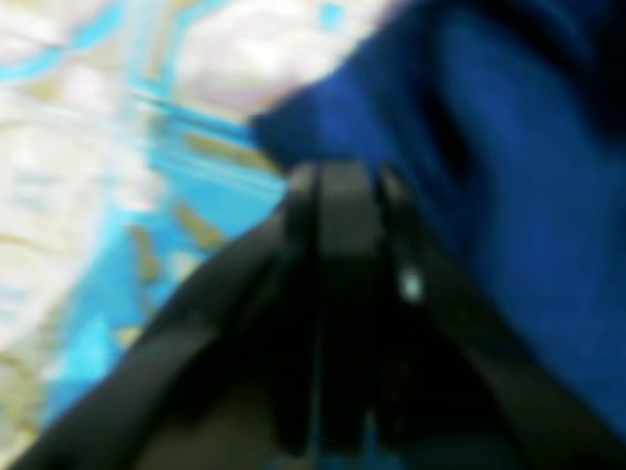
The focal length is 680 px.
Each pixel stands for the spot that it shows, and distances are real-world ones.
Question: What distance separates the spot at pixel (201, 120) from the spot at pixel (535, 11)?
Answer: Roughly 8.3 cm in a straight line.

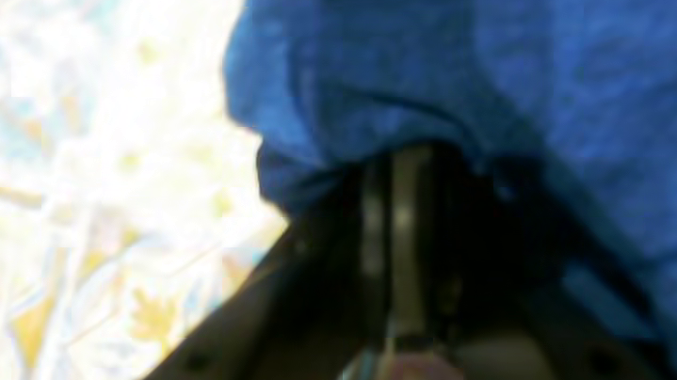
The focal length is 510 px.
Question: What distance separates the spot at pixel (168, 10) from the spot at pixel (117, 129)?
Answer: Roughly 4.0 cm in a straight line.

